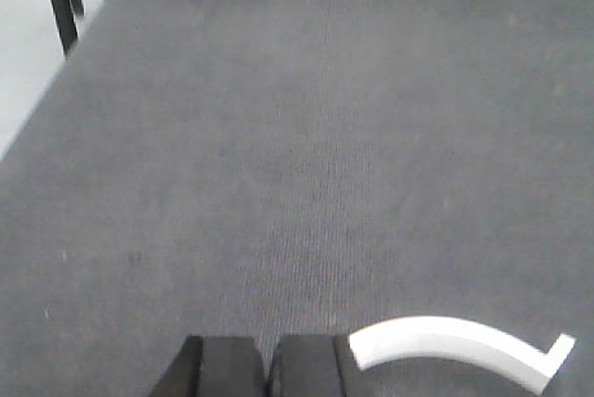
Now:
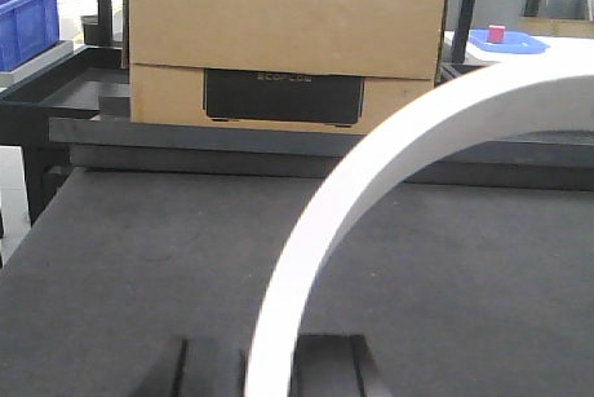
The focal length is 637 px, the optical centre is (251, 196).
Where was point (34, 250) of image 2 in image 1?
[97, 44]
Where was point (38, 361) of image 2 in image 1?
[104, 203]
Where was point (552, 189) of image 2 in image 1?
out of view
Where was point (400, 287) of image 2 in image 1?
out of view
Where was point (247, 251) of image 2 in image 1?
[376, 52]
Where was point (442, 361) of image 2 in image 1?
out of view
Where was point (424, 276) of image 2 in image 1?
out of view
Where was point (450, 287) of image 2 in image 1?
out of view
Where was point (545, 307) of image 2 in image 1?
out of view
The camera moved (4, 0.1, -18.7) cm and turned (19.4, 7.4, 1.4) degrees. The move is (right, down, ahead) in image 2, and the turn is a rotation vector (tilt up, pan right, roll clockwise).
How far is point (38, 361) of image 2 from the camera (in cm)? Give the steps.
Same point in image 1: (104, 203)
Lens distortion: small
With the camera's turn undone = (104, 203) rotated by (-19.4, -7.4, -1.4) degrees = (3, 439)
Parallax in y = 439 - 361 = 78 px
Pixels from centre = 439 - 196 = 243 px
Depth = (focal length * move down - pixels from centre * move ahead) / parallax = (637 * 0.1 - 243 * (-18.7)) / 78 = (63.7 - (-4544.1)) / 78 = 4607.8 / 78 = 59.1 cm
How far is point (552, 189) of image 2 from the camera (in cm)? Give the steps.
Same point in image 1: out of view, so can't triangulate
Estimated depth ≈ 99.4 cm
